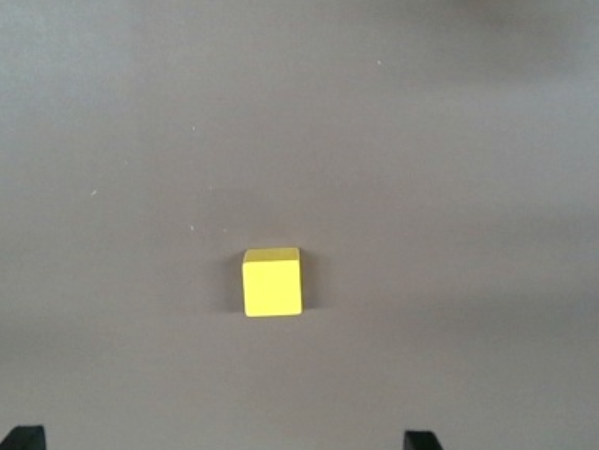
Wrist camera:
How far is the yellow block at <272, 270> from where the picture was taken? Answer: roughly 52.1 cm
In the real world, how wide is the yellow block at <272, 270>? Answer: roughly 4.8 cm
